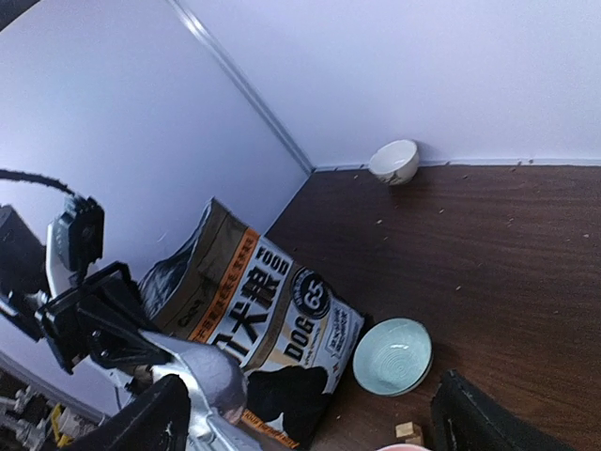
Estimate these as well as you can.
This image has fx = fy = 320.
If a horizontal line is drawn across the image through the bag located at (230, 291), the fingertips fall below it.
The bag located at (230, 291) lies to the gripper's left.
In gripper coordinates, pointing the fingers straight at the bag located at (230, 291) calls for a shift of 8.6 centimeters to the left and 12.2 centimeters down.
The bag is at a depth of 34.6 centimeters.
